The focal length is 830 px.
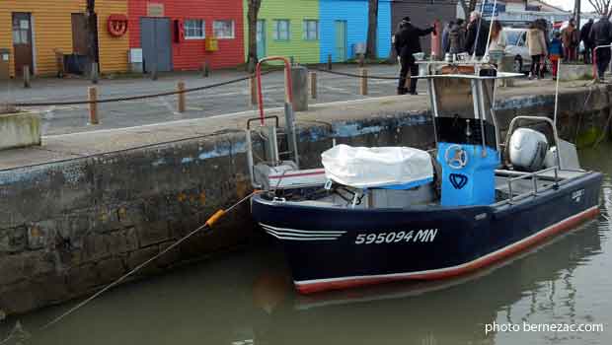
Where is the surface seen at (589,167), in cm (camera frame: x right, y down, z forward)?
(558, -11, 1639)

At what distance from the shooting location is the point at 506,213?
9.59 metres

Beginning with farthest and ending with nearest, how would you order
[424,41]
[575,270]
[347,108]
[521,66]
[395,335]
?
[424,41] > [521,66] > [347,108] > [575,270] > [395,335]

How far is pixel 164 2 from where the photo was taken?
31.9 meters

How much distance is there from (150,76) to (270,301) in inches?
843

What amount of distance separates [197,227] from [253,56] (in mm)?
22740

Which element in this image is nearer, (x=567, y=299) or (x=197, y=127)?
(x=567, y=299)

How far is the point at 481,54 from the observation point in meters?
20.0

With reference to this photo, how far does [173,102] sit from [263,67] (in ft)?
49.3

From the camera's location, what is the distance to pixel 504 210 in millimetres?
9562

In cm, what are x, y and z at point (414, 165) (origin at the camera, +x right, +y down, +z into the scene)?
(112, -8, 859)

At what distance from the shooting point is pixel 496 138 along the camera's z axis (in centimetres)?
942

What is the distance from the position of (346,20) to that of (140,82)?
16.1 metres

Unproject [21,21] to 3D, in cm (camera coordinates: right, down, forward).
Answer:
(-960, -511, 2808)

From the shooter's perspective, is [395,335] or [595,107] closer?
[395,335]

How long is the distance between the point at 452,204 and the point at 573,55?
17.9 metres

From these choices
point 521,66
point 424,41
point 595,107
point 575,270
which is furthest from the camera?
point 424,41

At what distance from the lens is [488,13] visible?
1836 inches

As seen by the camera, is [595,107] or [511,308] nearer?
[511,308]

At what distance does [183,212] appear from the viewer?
9680mm

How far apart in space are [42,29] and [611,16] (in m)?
30.7

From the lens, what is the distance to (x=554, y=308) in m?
8.52

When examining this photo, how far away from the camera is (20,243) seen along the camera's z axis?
26.6 ft
